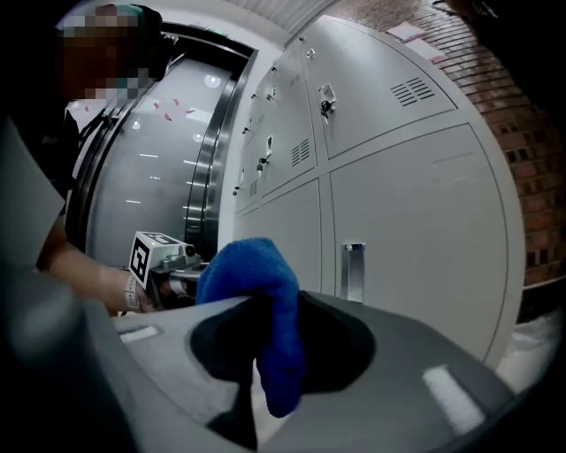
I need the actual distance from the spot at pixel (367, 172) to the cloth seen at (284, 323), not the on-screen one. Give it in millimetres. Answer: 241 mm.
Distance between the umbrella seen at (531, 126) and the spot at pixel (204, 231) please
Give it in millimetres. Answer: Not in view.
Tell me how far into the scene the spot at pixel (308, 268) sits, measured from the camera. Give it in millimetres. Answer: 278 mm.
